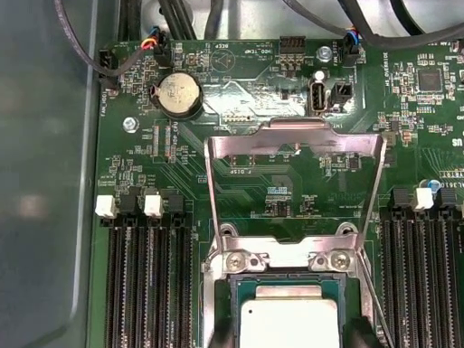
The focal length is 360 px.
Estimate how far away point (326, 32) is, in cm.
19.4
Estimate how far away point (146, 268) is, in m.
0.161
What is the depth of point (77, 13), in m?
0.159
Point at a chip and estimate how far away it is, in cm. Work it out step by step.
Position in the image: (429, 77)
Edge pixels: (418, 80), (441, 80)
Size in pixels = 441 - 418 = 23 px
Real size: about 1.2 cm
Distance from the camera = focal length * real size / size in pixels = 360 * 1.2 / 23 = 18.8 cm
